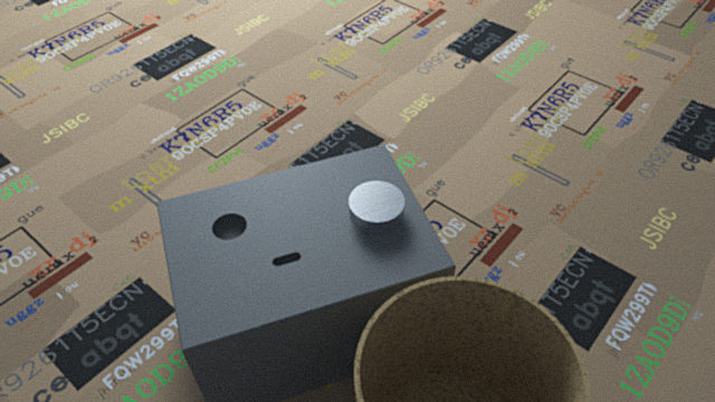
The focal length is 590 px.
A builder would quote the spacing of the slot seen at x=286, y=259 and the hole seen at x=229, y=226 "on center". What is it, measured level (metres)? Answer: 0.030
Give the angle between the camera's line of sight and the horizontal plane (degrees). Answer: 47
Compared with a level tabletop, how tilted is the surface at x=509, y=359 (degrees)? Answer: 84
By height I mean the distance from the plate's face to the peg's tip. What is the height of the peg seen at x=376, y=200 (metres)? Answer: 0.008
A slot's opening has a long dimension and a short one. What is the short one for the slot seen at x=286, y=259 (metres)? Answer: 0.005
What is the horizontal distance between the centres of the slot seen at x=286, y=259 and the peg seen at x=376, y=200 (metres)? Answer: 0.043
